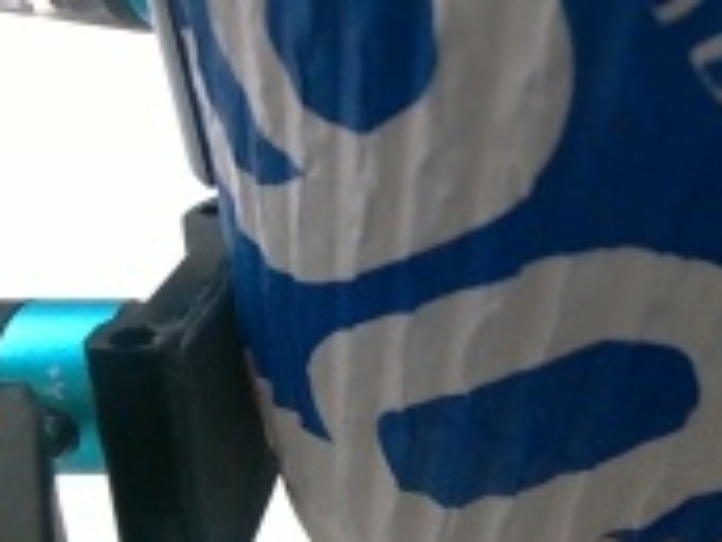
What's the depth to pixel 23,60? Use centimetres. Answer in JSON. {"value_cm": 51.1}
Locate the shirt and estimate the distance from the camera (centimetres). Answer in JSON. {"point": null, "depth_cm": null}
